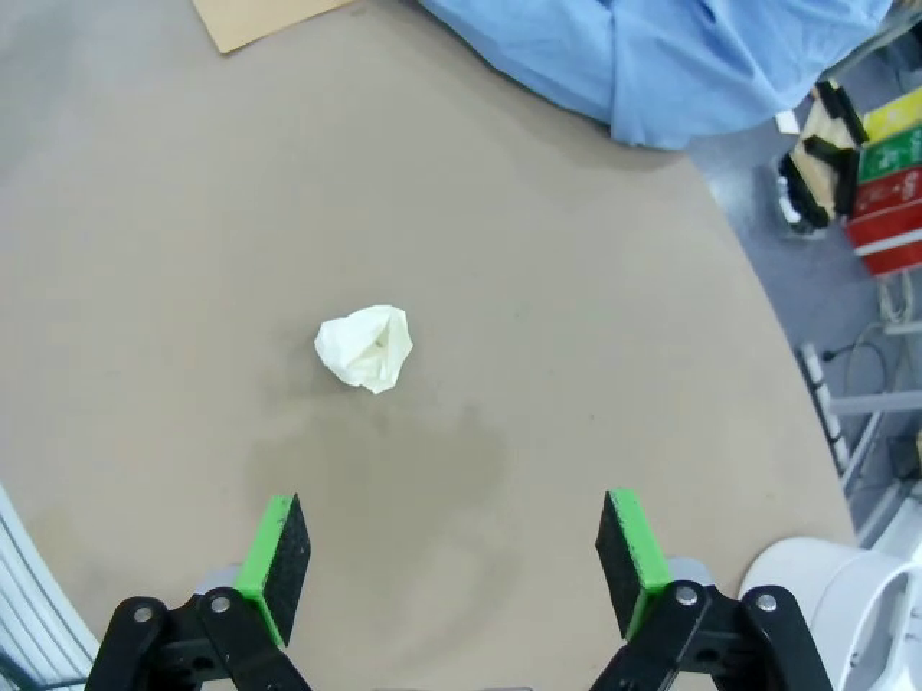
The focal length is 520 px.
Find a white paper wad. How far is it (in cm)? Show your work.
Position in the image: (363, 346)
Endpoints: (354, 313), (381, 390)
Span in pixels = √((381 − 354)² + (390 − 313)²) = 82 px
Actual span ≈ 5.0 cm
Distance = focal length × actual span / span in pixels = 520 × 5.0 / 82 = 31.7 cm
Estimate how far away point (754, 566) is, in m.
0.375
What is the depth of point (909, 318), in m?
1.661
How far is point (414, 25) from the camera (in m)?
0.350
